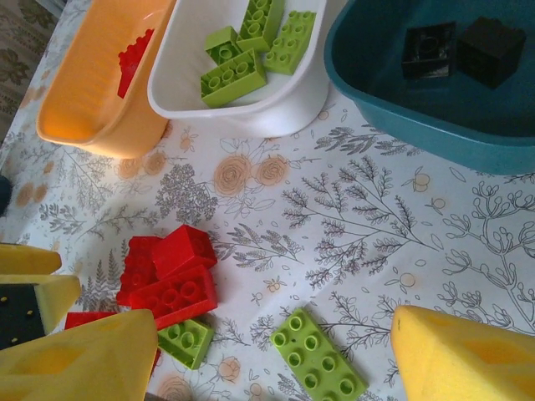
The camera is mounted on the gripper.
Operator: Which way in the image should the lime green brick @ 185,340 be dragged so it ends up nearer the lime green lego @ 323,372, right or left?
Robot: Right.
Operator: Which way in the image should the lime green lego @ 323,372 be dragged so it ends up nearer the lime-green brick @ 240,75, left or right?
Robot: Left.
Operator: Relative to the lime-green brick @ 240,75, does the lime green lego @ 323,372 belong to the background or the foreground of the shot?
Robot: The foreground.
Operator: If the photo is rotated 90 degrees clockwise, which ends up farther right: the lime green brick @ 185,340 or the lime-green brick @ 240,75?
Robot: The lime-green brick.
